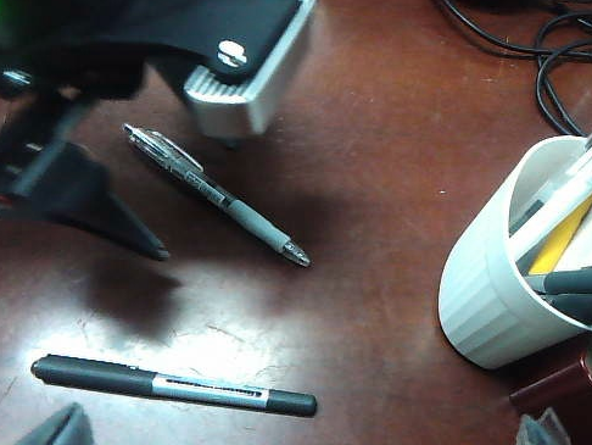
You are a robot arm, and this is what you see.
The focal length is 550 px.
**Question:** In a sideways sweep starting at the far right edge of the camera view, does the gripper line up with the black-and-silver pen near [174, 385] before or after its current spot? Return JSON.
**Answer:** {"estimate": "after"}

**Question:** With pixel x increasing to the right, is the image centre's x minus the black-and-silver pen near [174, 385]'s x-coordinate negative or positive? Return JSON.
**Answer:** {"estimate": "positive"}

**Question:** A person stands in front of the camera, facing it. Which of their hands, left or right, is farther from the white ribbed pen holder near [502, 284]? Return JSON.
**Answer:** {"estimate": "right"}

